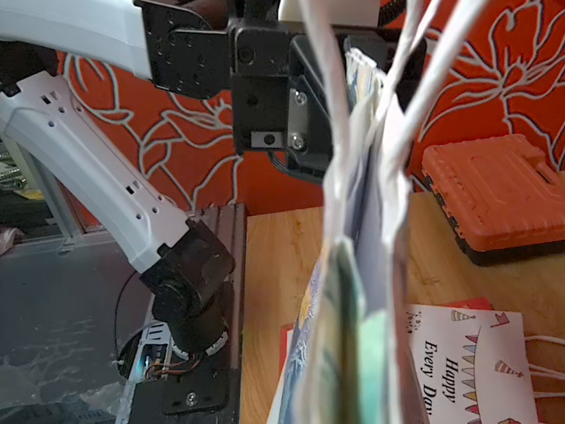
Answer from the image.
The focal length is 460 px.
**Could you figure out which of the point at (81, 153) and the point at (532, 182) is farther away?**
point at (532, 182)

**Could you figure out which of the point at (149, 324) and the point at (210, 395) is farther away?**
point at (149, 324)

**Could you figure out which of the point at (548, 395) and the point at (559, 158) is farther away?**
point at (559, 158)

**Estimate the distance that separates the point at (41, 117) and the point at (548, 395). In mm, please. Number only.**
566

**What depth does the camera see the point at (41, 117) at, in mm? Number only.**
464

